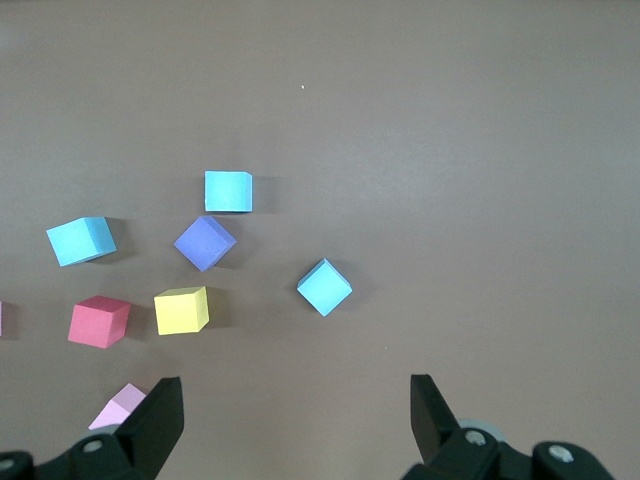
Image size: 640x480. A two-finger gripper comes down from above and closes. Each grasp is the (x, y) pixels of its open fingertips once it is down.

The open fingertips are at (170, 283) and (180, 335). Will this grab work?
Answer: Yes

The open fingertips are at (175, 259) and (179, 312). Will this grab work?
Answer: No

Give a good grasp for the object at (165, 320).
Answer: [[182, 281], [185, 335]]

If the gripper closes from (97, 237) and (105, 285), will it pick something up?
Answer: No

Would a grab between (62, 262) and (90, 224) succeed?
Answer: No

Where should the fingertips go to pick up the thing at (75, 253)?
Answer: [[80, 216], [90, 264]]

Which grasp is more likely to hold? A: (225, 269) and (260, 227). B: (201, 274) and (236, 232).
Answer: B

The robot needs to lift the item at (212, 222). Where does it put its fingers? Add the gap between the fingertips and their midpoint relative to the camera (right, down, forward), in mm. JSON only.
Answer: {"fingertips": [[182, 229], [231, 257]], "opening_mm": 89, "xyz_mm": [-182, 3, 612]}

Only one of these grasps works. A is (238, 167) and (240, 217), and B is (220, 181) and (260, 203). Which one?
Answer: A

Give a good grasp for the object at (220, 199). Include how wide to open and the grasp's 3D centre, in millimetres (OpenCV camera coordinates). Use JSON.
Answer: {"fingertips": [[218, 167], [248, 215]], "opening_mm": 89, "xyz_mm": [-139, -78, 605]}

